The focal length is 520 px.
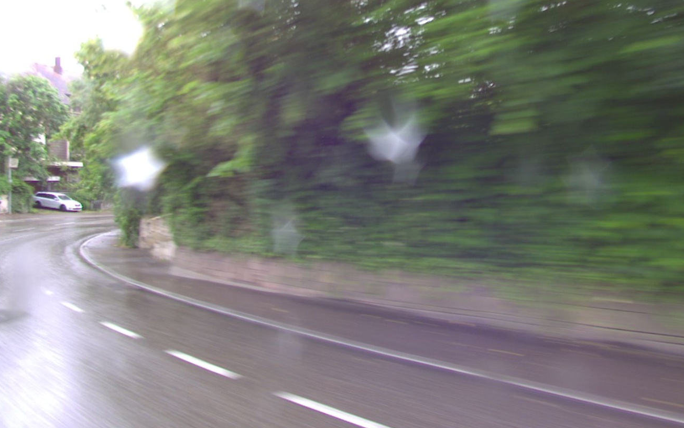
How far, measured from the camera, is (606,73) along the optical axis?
486 centimetres

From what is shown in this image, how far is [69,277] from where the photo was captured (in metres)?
11.5

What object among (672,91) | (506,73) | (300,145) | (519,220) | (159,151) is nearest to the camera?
(672,91)

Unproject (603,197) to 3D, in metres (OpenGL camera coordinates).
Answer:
(2.68, 0.16, -5.40)

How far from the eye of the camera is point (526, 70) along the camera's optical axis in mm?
5186

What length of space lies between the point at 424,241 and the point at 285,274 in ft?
10.1

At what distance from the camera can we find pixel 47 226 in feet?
106

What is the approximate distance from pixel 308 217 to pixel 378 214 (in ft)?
4.50

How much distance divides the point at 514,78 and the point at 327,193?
3482 mm

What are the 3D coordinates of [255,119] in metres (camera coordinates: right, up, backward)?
(-1.44, 1.54, -8.66)

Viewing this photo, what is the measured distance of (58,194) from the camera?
4769 cm

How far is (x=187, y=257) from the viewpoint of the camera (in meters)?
12.3

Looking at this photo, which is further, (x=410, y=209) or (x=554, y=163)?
(x=410, y=209)

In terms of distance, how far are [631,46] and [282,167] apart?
21.9 feet

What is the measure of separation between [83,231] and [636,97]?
30.0m

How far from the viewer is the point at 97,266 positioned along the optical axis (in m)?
13.6

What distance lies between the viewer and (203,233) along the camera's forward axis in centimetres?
1117

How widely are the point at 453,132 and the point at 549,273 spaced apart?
75.4 inches

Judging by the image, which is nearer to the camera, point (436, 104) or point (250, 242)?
point (436, 104)

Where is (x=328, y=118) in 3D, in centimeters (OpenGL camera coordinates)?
(-20, 143, -803)

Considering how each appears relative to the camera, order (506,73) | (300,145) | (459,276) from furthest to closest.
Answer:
1. (300,145)
2. (459,276)
3. (506,73)

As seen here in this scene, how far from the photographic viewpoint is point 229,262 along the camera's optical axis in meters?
10.5

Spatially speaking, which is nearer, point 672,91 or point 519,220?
point 672,91
